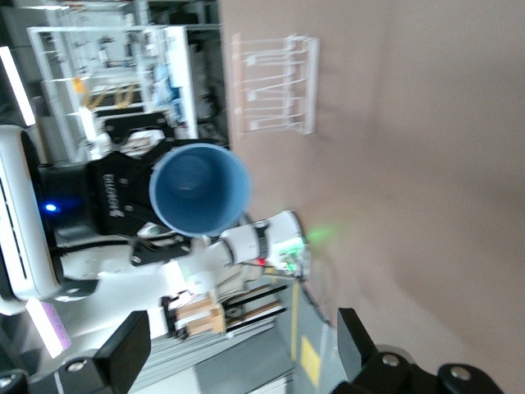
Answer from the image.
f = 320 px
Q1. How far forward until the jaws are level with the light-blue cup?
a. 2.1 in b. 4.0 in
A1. b

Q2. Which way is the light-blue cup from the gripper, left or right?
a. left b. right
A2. a

